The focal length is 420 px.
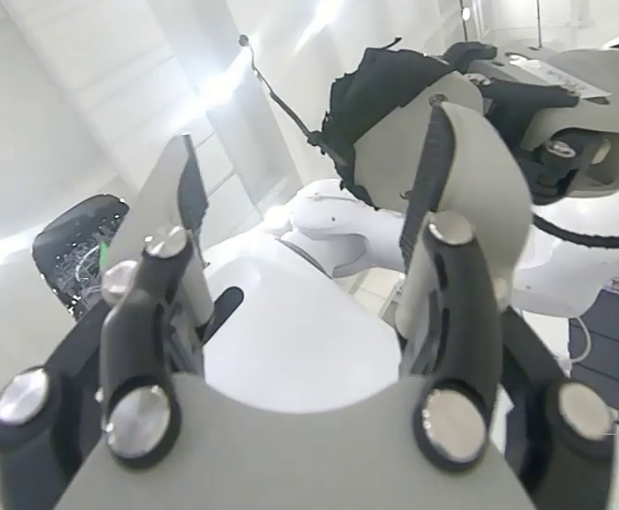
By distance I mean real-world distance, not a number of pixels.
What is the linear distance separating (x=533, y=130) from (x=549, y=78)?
0.095 ft

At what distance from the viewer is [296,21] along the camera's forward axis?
12.115 feet

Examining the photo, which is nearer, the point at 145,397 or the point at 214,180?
the point at 145,397

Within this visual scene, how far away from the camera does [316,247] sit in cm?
51.3

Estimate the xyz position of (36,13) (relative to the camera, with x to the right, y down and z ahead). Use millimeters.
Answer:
(-1606, -1384, 2090)

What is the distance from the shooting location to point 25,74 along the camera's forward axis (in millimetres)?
2362

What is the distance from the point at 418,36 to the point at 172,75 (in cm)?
411.8

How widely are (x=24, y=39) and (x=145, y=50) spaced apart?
73.0 centimetres

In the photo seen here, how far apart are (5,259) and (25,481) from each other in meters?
3.231

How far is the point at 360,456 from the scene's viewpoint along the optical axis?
0.071 meters

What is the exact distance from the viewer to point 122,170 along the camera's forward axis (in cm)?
289.9

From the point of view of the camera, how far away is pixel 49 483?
0.077 metres

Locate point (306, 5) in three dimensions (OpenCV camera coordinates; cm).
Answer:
(-2.6, -251.3, 368.7)

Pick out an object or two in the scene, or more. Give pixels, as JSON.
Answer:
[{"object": "zip tie", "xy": [273, 92]}]

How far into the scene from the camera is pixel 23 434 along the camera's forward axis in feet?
0.263

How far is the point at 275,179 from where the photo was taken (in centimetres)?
450.6

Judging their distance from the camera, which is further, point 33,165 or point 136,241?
point 33,165

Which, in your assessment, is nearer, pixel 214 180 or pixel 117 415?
pixel 117 415
